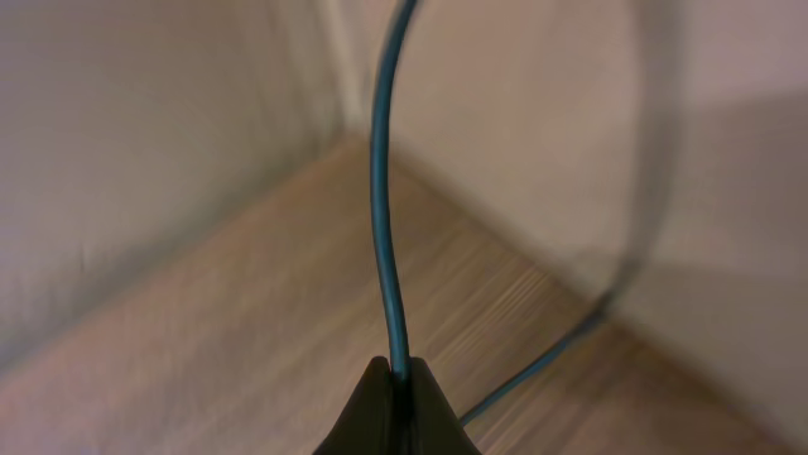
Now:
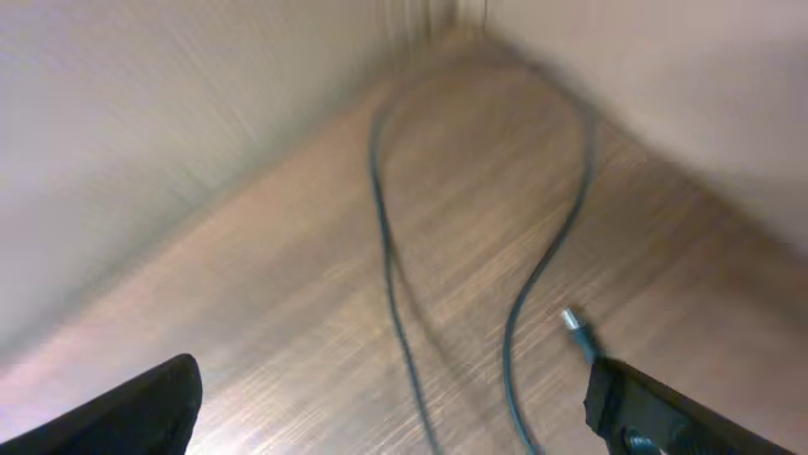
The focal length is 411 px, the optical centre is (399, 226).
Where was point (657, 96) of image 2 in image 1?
[542, 212]
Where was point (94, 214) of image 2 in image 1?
out of view
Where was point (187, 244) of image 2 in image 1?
out of view
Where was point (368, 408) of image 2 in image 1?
out of view
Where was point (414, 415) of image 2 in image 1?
out of view
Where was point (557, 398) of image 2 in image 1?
out of view
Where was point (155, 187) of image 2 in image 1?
out of view
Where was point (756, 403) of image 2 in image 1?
out of view
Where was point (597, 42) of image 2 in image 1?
[476, 155]
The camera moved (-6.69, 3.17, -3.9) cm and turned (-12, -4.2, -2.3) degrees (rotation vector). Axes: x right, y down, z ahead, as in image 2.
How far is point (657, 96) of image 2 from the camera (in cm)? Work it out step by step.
In image 1: (542, 212)
Lens distortion: small
Without the rotation = (542, 212) rotated by (12, 4.2, 2.3) degrees = (584, 129)
Disparity in x = 584 - 657 = -73 px
Pixels from centre = 584 - 399 = 185 px
Depth = (focal length * move right - pixels from centre * move ahead) / disparity = (411 * (-6.69) - 185 * (-3.9)) / (-73) = (-2749.59 - (-721.5)) / (-73) = -2028.09 / (-73) = 27.8 cm
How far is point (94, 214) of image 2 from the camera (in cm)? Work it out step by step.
In image 1: out of view, so can't triangulate
Depth by eye ≈ 28.9 cm
